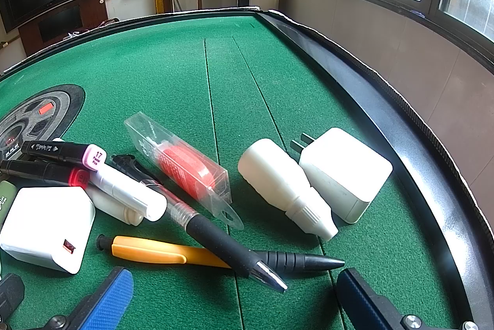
Depth estimate for the orange pen at (166, 252), please. Use meters. Leave out the unit.
=> 0.111
How wide is the red insert, so I know how far to open the claw? Use meters. Leave out the unit.
=> 0.021
Can you tell me whether the red insert or the black-grip pen at (221, 240) is closer to the camera?
=> black-grip pen
